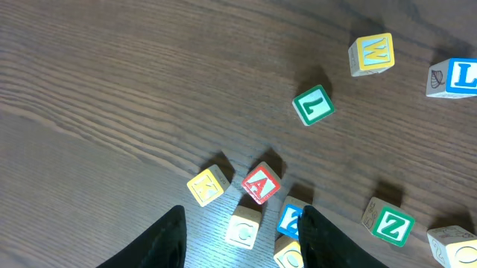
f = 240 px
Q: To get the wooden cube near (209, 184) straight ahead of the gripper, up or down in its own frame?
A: It's down in the gripper's frame.
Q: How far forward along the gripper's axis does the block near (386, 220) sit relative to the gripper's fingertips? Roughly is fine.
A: The block near (386, 220): 9 cm.
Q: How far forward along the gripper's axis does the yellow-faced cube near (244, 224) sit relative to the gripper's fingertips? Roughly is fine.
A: The yellow-faced cube near (244, 224): 11 cm.
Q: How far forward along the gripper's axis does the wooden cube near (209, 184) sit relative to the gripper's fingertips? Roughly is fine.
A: The wooden cube near (209, 184): 13 cm.
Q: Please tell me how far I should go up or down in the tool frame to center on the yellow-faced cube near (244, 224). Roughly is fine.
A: It's 12 cm down in the gripper's frame.
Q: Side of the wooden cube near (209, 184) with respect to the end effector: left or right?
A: Left, judging by the image.
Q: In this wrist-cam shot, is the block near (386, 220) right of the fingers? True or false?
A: True.
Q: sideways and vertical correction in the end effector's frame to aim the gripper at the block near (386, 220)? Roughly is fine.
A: Go 14 cm right and 10 cm down.
